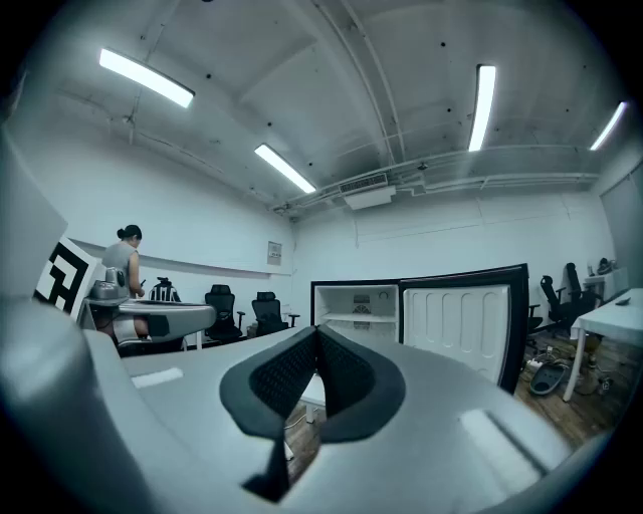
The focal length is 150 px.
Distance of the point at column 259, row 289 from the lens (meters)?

3.2

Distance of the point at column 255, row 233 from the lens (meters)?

3.3

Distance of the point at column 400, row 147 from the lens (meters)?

2.1

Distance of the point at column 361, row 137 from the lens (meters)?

2.0

